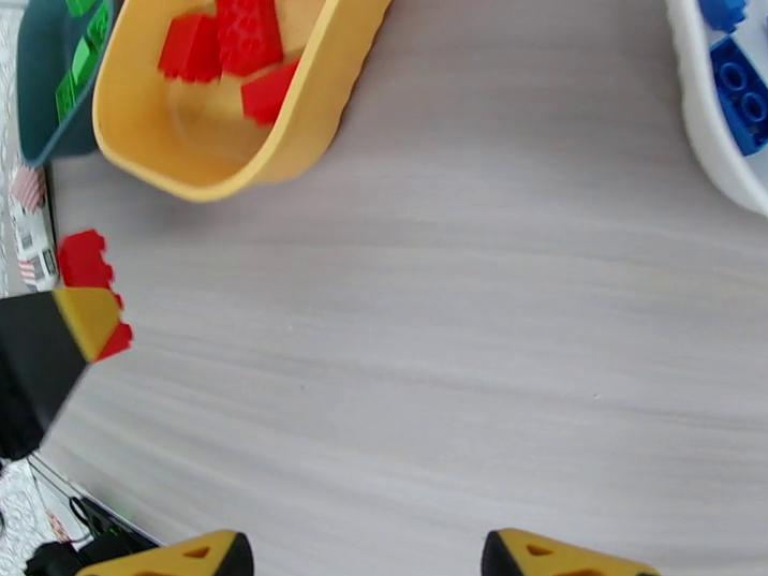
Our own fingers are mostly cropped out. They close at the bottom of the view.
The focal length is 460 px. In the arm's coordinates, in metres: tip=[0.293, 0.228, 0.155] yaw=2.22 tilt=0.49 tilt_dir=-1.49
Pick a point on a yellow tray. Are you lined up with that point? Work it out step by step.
Yellow tray: pixel (182, 136)
Where the gripper would land: (499, 372)
Offset right in the image ≈ -0.199 m
Offset up in the image ≈ 0.137 m
Image right, in the arm's axes = (cos(yaw), sin(yaw)) = (cos(2.22), sin(2.22)) = (-0.605, 0.797)
Image up, in the arm's axes = (-sin(yaw), cos(yaw)) = (-0.797, -0.605)
Move = offset right × image right + offset up × image up = -0.199 × (-0.605, 0.797) + 0.137 × (-0.797, -0.605) = (0.011, -0.241) m
Target = tip + move = (0.293, 0.228) + (0.011, -0.241) = (0.304, -0.013) m
Distance to move = √(0.011² + (-0.241)²) = 0.241 m
Lined up (within 0.02 m)? 0.241 ≥ 0.02, so no
